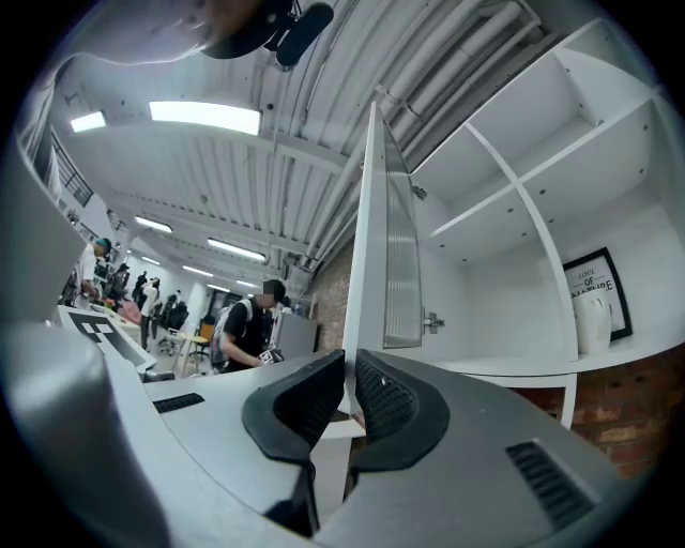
Operator: What depth would a depth sensor at the camera report for pixel (308, 280), in metres? Reply in plain English.
Robot: It's roughly 3.72 m from the lens.
Operator: So is the cabinet door at (369, 268) further from the camera than 0.1 m, would you say?
Robot: Yes
Operator: I want to know how far pixel (347, 365) is from the camera. I need it in metres. Reply in plain English.
Robot: 0.11 m or so.
Operator: What's the distance from my viewpoint to pixel (233, 202), in metres? Reply in plain English.
Robot: It's 2.09 m away.
Operator: If you measured straight from pixel (238, 227) to the cabinet door at (369, 268) with a ruler, what would you get, in metres? Reply in plain English.
Robot: It's about 3.30 m.
